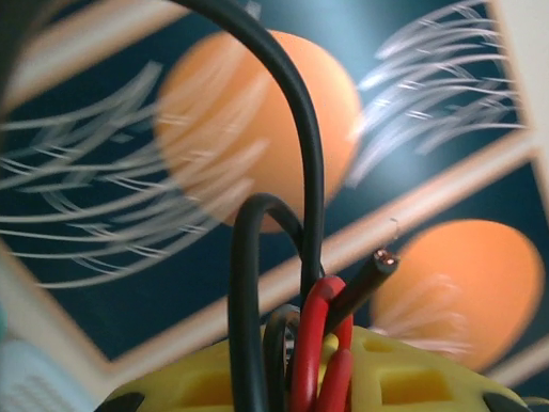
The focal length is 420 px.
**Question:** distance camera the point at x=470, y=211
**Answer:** roughly 55.4 cm

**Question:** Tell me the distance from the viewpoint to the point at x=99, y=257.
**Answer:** roughly 49.3 cm

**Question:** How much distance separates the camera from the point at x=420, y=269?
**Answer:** roughly 56.9 cm

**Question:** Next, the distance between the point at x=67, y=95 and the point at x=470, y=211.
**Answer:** roughly 50.2 cm

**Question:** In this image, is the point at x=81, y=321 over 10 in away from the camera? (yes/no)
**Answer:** yes

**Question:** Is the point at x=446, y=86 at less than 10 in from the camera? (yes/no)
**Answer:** no

